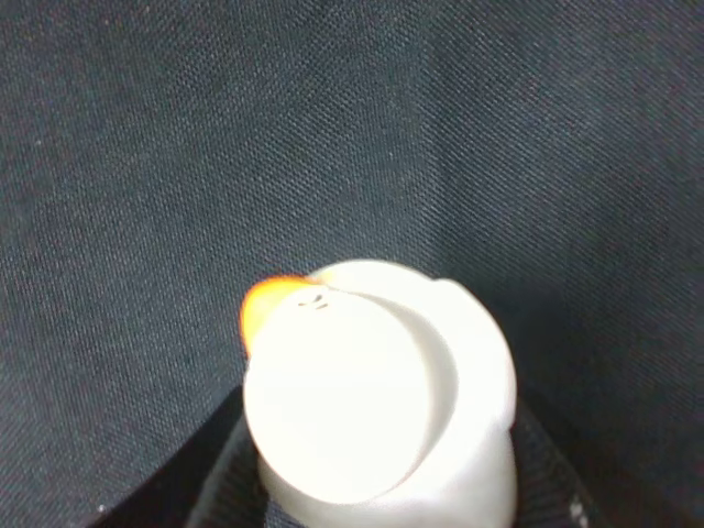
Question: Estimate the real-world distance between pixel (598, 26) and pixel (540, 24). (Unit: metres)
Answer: Approximately 0.021 metres.

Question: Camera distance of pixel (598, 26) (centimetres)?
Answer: It's roughly 23.5 centimetres from the lens.

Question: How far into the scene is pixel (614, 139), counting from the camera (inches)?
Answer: About 9.5 inches from the camera.

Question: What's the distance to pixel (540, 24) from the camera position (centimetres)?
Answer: The depth is 23.3 centimetres.

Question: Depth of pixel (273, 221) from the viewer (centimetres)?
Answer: The depth is 23.4 centimetres.

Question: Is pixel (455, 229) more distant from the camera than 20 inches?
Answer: No.

